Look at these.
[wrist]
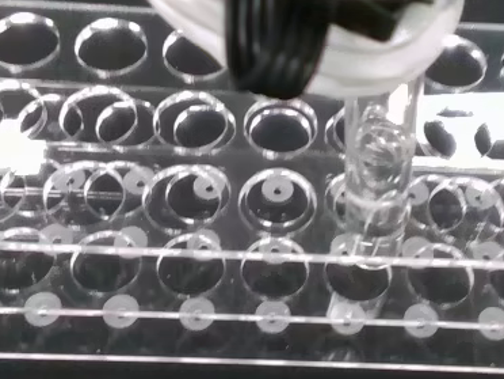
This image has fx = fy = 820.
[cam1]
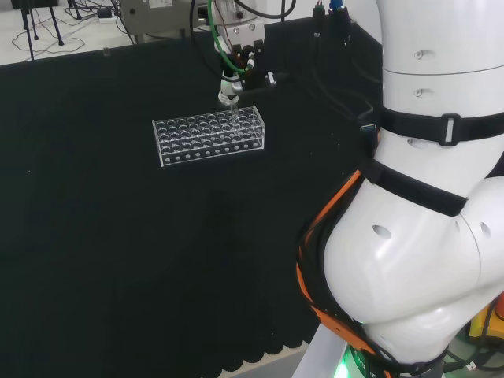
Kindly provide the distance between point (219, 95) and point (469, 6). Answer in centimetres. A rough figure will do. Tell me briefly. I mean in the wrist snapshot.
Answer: As the crow flies, point (219, 95) to point (469, 6) is 15 cm.
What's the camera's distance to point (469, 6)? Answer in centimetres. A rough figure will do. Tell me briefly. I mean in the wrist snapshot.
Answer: Point (469, 6) appears at a camera distance of 35 cm.
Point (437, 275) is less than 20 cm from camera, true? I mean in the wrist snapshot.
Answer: No
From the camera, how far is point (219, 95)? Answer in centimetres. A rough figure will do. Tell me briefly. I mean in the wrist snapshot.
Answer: Measured from the camera, point (219, 95) is 26 cm away.
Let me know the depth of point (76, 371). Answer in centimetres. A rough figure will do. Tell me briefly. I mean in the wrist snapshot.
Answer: Point (76, 371) lies at roughly 26 cm from the camera.
